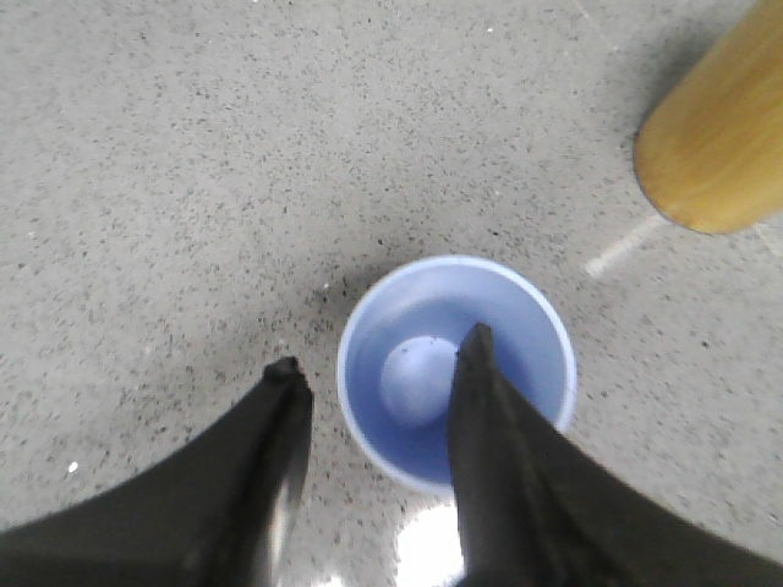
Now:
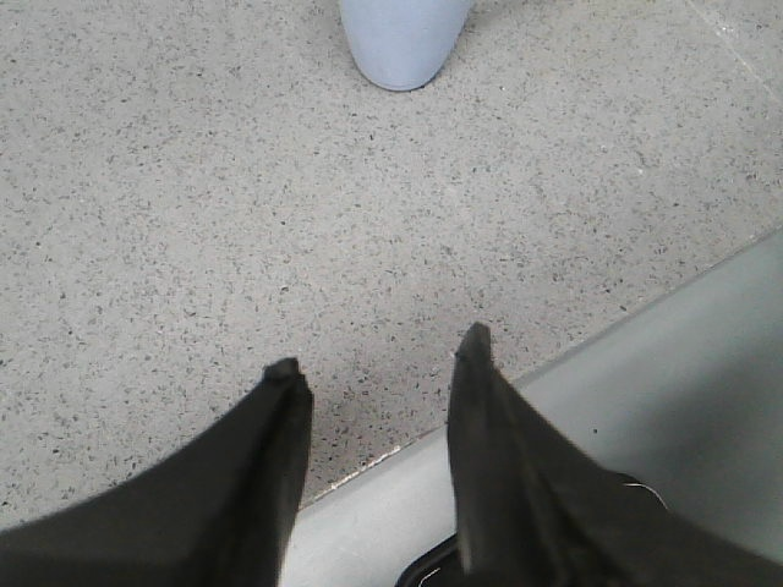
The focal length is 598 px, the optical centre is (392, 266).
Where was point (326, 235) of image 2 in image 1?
out of view
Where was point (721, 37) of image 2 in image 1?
out of view
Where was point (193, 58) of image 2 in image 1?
[177, 414]
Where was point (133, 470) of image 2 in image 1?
out of view
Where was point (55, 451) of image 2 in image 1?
out of view
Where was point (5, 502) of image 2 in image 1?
out of view
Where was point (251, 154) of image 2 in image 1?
hidden
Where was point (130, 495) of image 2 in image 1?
on the gripper
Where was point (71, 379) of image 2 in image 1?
out of view
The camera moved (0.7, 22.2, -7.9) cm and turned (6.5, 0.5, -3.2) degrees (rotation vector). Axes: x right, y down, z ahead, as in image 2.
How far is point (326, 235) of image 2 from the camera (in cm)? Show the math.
Match in image 1: out of view, so can't triangulate
Depth by eye ≈ 32.3 cm
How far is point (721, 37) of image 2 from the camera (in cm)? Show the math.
Match in image 1: out of view, so can't triangulate
Depth by eye ≈ 38.6 cm
